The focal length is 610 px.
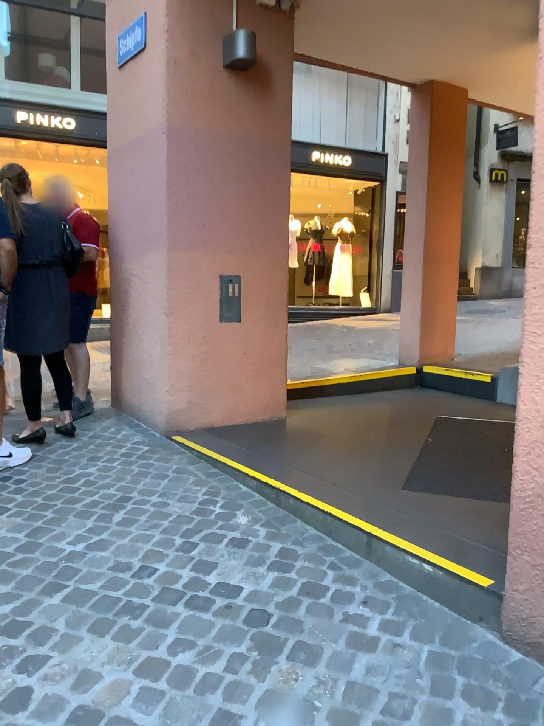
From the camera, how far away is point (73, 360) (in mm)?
3969

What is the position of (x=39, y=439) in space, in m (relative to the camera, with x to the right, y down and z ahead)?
(-1.37, 0.50, 3.60)

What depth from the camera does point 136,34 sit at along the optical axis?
3.81 m

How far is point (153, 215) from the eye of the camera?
12.1 feet

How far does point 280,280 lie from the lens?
4.12 metres

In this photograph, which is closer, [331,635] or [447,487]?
[331,635]

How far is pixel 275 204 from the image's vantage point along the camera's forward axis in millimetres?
4047

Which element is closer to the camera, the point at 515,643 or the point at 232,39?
the point at 515,643

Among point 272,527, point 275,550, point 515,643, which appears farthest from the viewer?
point 272,527

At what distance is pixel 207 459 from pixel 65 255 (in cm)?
146

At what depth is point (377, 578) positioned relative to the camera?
7.04 ft

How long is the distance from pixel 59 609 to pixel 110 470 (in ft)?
3.98

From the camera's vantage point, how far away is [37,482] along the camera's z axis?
305 cm

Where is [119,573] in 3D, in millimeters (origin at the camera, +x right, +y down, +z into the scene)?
(-553, 793, 2205)

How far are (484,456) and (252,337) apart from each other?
164cm

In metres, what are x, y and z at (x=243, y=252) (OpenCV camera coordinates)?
(-0.18, -0.67, 3.95)

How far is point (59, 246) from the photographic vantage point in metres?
3.53

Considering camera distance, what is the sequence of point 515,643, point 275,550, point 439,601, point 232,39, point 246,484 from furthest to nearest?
point 232,39
point 246,484
point 275,550
point 439,601
point 515,643

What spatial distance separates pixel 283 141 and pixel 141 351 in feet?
5.47

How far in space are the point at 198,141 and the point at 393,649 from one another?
299 centimetres

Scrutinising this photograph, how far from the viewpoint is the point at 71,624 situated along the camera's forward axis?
1.92 meters

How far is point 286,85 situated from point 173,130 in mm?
904

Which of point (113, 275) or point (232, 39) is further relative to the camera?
point (113, 275)
